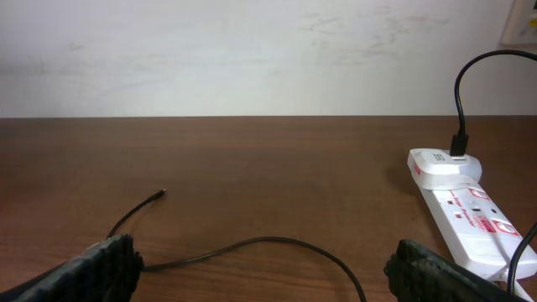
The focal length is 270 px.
So how long's the white adapter located at (482, 236)? In m, please.
0.156 m

How far does the white adapter located at (482, 236) lie from the point of view of this shot? In m, please.
0.269 m

